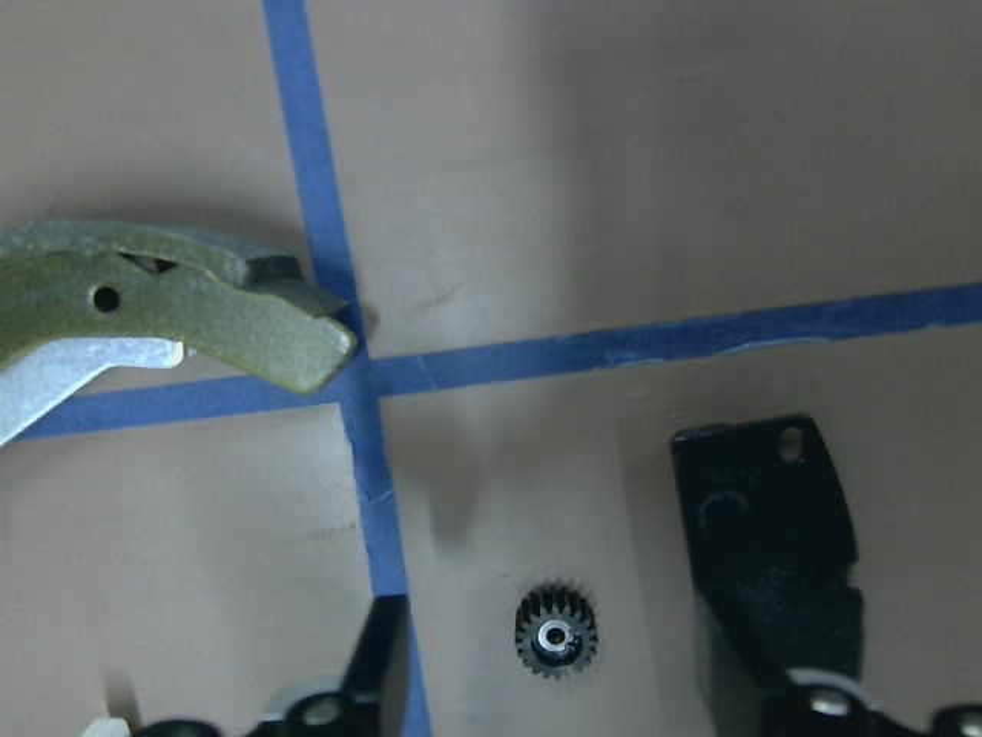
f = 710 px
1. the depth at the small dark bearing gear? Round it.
19 cm
